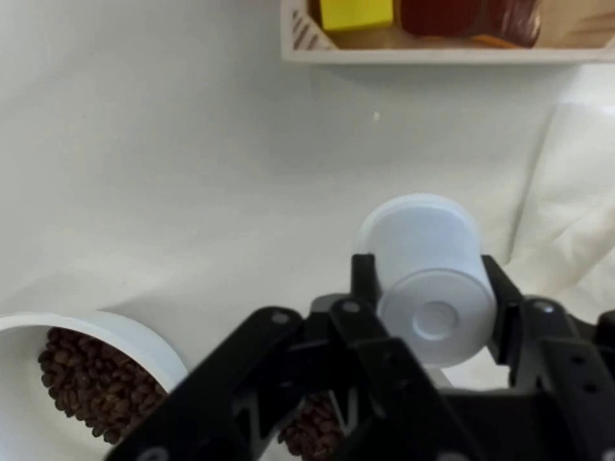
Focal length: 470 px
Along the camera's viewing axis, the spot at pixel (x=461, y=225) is 16.0cm out.
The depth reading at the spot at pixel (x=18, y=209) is 29.1cm.
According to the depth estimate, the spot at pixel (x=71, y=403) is 31.7cm from the camera.
